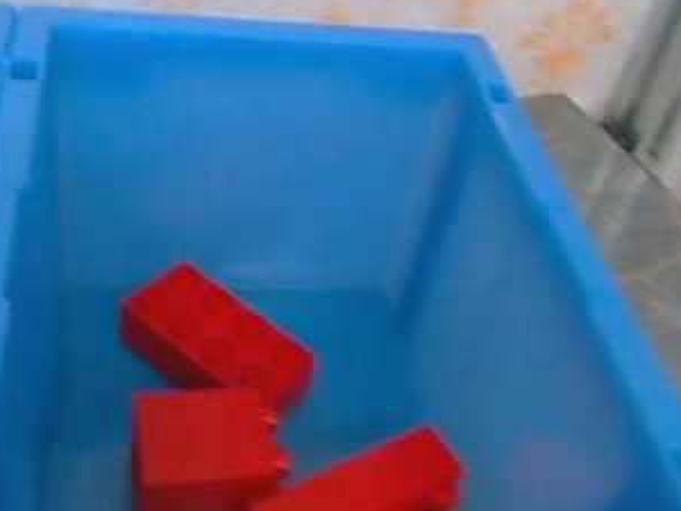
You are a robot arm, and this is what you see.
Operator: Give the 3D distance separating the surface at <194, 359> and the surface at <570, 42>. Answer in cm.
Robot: 30.0 centimetres
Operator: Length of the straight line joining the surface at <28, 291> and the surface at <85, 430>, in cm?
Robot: 8.1 centimetres
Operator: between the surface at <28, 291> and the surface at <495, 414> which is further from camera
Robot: the surface at <495, 414>
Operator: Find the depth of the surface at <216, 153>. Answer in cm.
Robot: 30.0 centimetres
